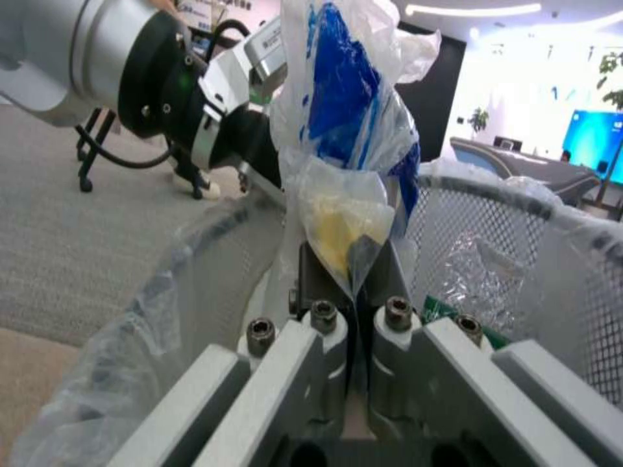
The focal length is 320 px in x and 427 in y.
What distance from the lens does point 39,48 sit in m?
0.19

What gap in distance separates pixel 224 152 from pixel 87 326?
2.684 ft

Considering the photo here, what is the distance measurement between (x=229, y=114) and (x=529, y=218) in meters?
0.19

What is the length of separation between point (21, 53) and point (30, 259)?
1.06 m

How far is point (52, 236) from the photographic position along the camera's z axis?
1.11 metres

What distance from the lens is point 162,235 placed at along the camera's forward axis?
1.32m

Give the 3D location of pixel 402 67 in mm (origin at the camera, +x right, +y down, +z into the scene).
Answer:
(40, -56, 142)

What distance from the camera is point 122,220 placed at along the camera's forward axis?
1350 mm

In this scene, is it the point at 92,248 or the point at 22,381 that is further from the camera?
the point at 92,248

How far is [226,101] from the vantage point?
0.21 metres

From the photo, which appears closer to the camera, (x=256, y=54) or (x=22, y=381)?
(x=256, y=54)

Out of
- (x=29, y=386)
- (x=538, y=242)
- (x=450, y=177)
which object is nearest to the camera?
(x=538, y=242)

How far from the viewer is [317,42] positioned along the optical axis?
0.12m

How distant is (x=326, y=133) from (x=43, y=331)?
931mm

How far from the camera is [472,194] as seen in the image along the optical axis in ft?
0.67

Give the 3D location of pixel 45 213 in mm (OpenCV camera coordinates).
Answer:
(-1056, -54, 1235)

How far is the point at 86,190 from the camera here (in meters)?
1.50

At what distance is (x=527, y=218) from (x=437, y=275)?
0.192ft

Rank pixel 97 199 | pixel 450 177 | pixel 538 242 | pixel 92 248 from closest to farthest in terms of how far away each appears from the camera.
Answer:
pixel 538 242 → pixel 450 177 → pixel 92 248 → pixel 97 199

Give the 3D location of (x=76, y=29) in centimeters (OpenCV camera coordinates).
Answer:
(-14.2, -9.2, 18.9)

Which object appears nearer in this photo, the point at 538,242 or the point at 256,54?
the point at 538,242

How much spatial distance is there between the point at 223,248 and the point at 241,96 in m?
0.08

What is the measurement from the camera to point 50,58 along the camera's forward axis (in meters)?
0.20
